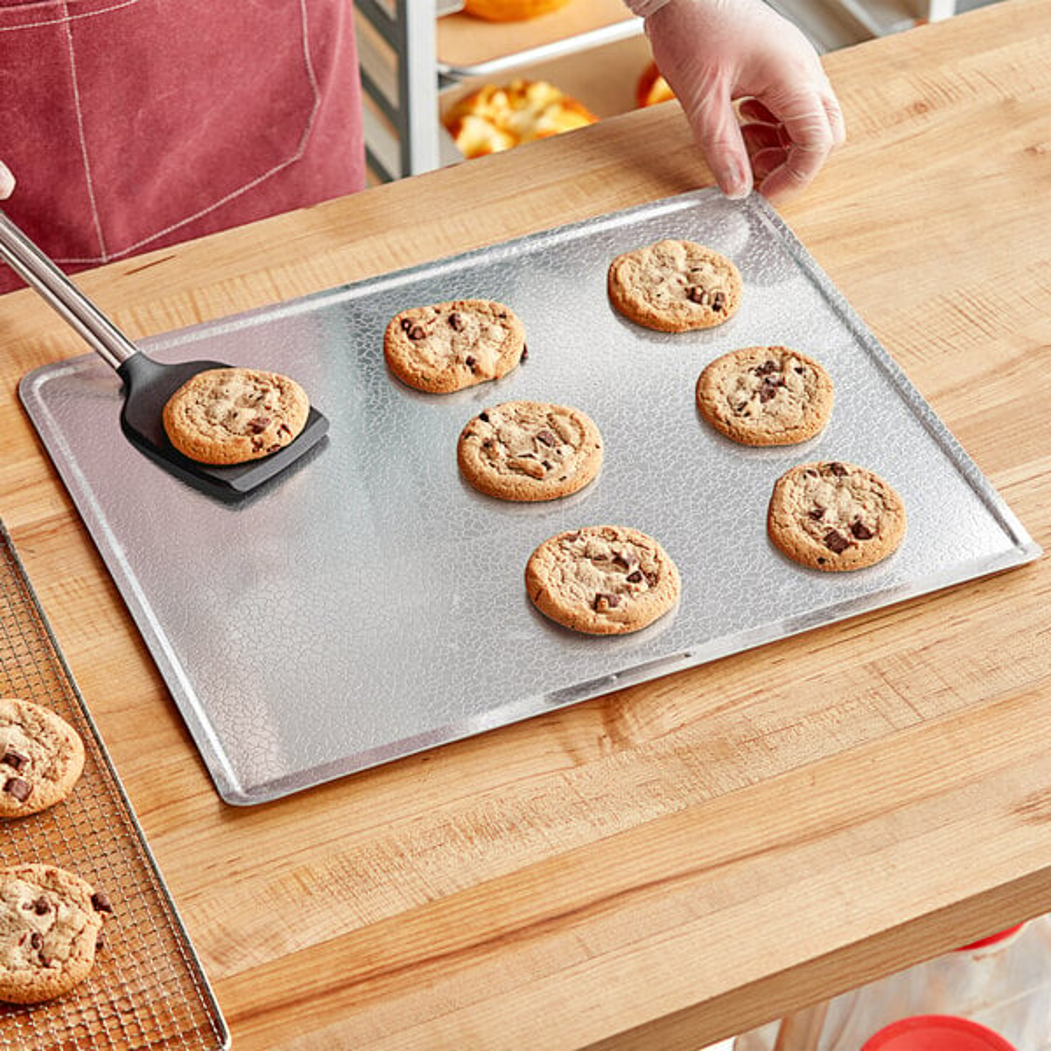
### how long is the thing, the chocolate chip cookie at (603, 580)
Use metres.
It measures roughly 0.077 metres.

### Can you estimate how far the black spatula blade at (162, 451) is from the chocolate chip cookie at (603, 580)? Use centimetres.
About 25.5 centimetres, straight-line.

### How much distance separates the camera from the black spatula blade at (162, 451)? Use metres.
It's about 1.238 metres away.

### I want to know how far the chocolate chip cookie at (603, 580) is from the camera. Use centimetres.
Roughly 116.6 centimetres.

